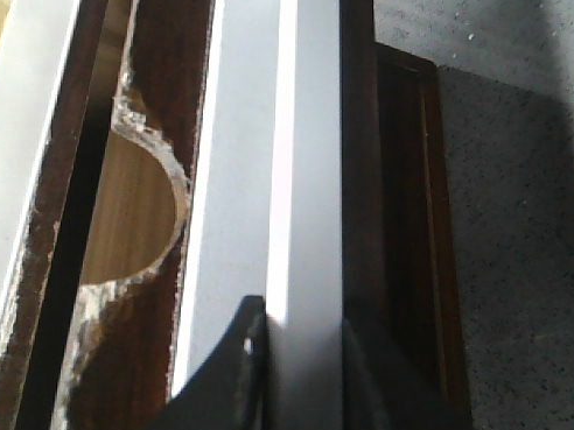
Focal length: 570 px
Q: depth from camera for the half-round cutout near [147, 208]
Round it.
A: about 13 cm
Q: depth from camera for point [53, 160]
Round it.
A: about 24 cm
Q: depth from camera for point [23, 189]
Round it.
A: about 24 cm
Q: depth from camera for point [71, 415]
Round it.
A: about 11 cm
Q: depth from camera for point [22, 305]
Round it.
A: about 22 cm
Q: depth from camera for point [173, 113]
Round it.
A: about 14 cm
